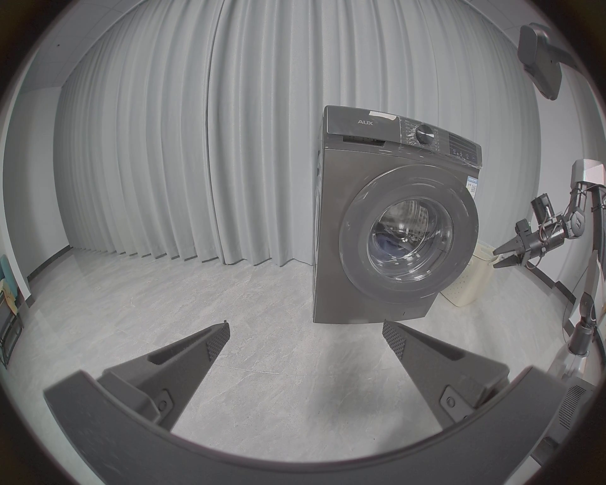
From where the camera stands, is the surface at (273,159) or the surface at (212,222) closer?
The surface at (273,159)
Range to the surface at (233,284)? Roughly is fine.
39in
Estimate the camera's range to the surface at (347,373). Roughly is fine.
20in
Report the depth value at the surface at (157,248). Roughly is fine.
46in
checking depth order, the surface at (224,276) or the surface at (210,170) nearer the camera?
The surface at (210,170)
